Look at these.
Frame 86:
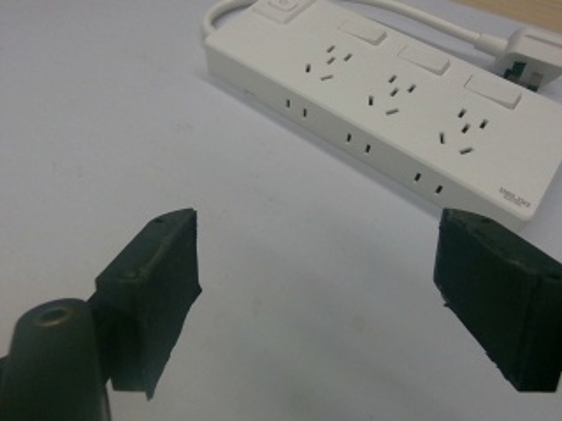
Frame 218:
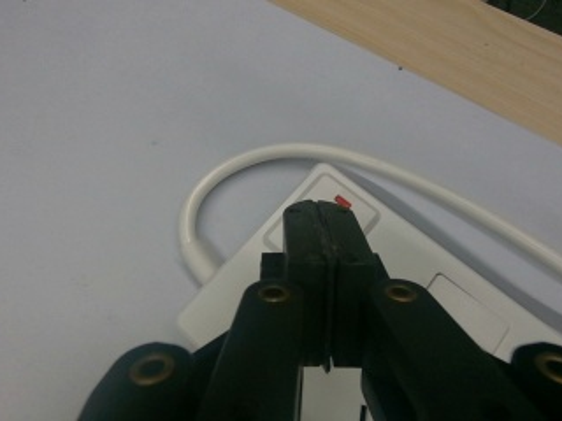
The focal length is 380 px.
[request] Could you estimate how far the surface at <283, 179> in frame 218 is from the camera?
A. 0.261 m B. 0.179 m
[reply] B. 0.179 m
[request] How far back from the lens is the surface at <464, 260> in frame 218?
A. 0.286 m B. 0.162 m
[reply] B. 0.162 m
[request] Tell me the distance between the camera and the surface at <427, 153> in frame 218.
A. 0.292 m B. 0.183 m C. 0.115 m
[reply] B. 0.183 m
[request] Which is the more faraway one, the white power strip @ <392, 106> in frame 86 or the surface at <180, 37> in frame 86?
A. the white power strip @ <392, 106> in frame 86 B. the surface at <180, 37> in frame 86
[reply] B. the surface at <180, 37> in frame 86
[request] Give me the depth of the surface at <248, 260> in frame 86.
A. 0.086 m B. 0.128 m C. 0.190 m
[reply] C. 0.190 m
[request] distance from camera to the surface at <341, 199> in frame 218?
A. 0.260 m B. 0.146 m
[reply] B. 0.146 m
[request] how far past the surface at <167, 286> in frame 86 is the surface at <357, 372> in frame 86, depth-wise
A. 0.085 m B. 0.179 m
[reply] A. 0.085 m
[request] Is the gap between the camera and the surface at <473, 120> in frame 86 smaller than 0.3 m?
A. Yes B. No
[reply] A. Yes
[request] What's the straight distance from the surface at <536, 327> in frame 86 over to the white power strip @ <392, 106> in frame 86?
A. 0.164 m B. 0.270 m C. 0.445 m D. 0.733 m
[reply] A. 0.164 m
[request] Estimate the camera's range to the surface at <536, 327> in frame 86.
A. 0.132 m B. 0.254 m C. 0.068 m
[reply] C. 0.068 m
